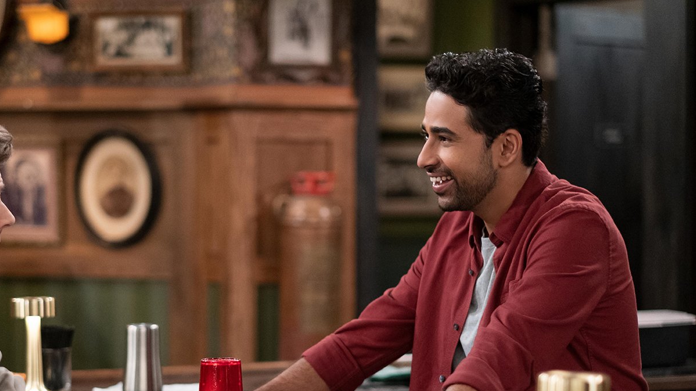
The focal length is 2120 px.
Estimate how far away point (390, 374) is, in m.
6.127
